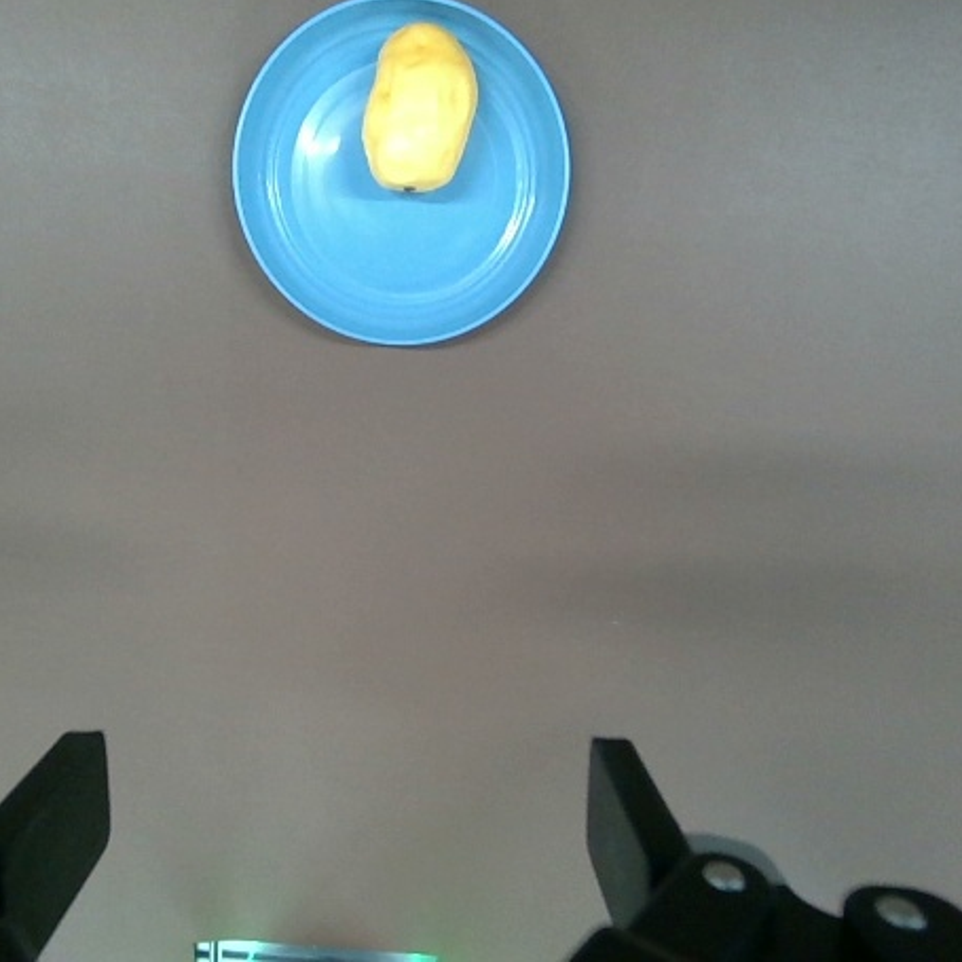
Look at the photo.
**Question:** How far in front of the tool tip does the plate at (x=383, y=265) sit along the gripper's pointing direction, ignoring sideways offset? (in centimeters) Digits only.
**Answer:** 36.6

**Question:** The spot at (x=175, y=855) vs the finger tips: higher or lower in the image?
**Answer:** lower

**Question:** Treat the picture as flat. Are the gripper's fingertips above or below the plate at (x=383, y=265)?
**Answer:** below

